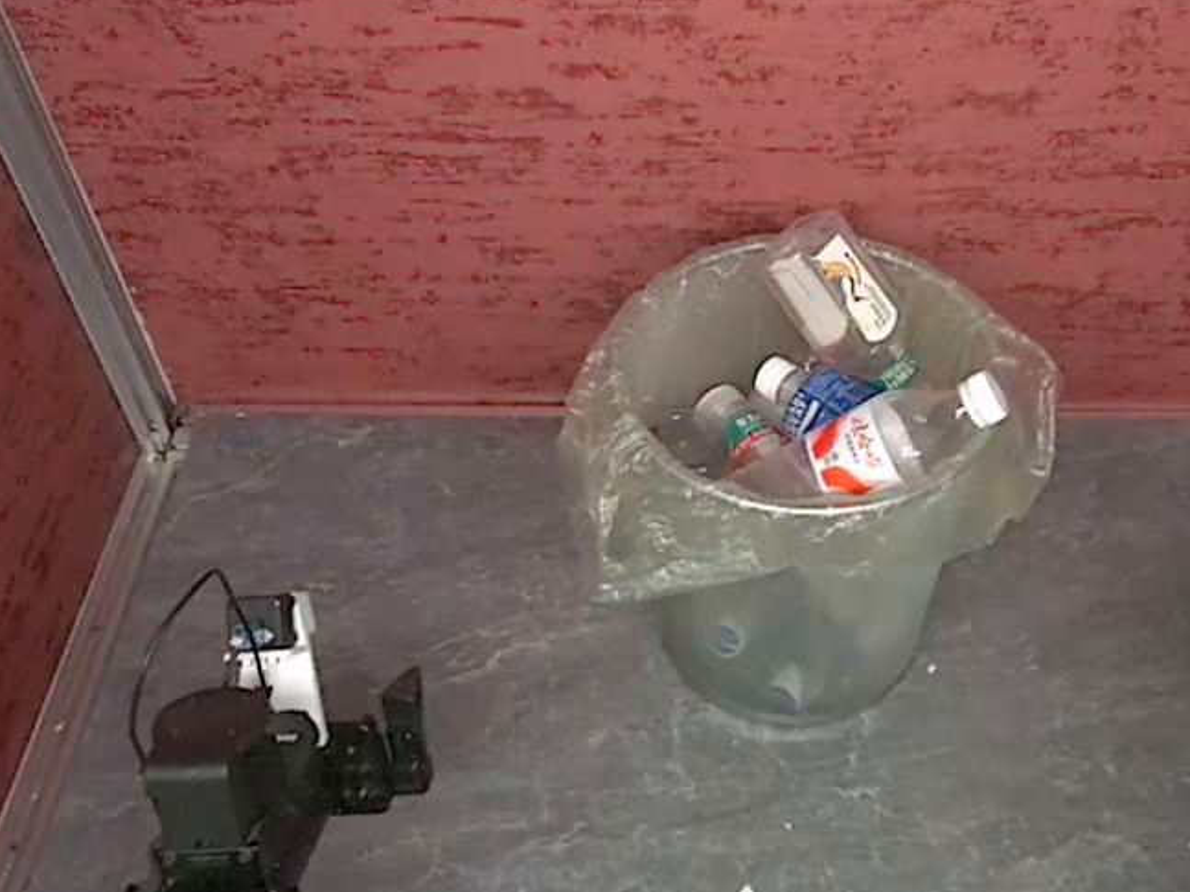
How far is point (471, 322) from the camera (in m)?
1.19
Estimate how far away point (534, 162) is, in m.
1.06
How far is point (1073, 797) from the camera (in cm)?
99.5
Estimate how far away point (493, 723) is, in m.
1.03
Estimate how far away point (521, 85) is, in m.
1.00
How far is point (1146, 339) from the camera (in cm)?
120.2
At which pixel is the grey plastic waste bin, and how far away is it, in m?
(793, 613), 0.916 m
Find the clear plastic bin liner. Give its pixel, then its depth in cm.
(653, 514), 82.0 cm
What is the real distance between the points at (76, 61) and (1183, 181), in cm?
86.0
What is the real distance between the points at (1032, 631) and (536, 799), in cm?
42.5
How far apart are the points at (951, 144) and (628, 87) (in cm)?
25.4
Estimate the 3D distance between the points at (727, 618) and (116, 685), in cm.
50.4
